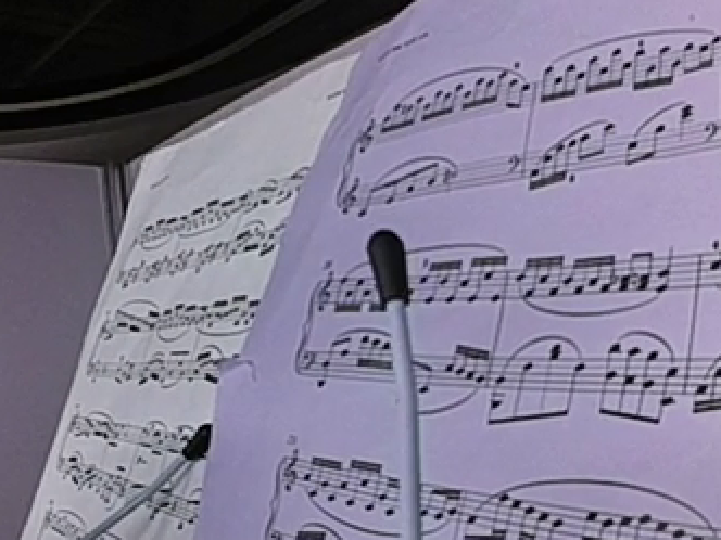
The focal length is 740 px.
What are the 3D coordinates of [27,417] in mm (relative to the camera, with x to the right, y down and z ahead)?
(-389, 161, 785)

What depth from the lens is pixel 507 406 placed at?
136 mm

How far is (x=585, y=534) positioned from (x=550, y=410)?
0.025m

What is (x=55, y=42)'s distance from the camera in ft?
9.622

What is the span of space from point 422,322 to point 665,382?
61 millimetres

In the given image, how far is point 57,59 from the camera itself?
3.038m

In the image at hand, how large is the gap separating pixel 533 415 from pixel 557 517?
21 mm

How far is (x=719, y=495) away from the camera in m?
0.098

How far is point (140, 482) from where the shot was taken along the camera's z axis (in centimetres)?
24.0

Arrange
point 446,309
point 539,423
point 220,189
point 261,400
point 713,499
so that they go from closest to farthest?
point 713,499 → point 539,423 → point 446,309 → point 261,400 → point 220,189

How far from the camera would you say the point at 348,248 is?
19.1 cm

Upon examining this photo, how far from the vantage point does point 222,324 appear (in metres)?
0.240

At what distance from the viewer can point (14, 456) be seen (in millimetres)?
761

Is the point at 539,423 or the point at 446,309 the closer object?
the point at 539,423

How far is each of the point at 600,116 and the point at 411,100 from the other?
0.210 ft

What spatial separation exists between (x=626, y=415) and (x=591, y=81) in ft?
0.249

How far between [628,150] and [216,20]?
302.1 centimetres

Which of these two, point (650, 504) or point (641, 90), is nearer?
point (650, 504)

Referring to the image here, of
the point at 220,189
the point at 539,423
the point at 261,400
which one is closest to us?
the point at 539,423

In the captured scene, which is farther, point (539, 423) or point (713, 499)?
point (539, 423)

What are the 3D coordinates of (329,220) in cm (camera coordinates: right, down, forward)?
(-0.9, -1.4, 20.4)

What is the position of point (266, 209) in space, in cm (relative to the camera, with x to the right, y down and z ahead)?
(-3.3, -2.1, 25.4)

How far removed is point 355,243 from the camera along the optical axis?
0.190 meters
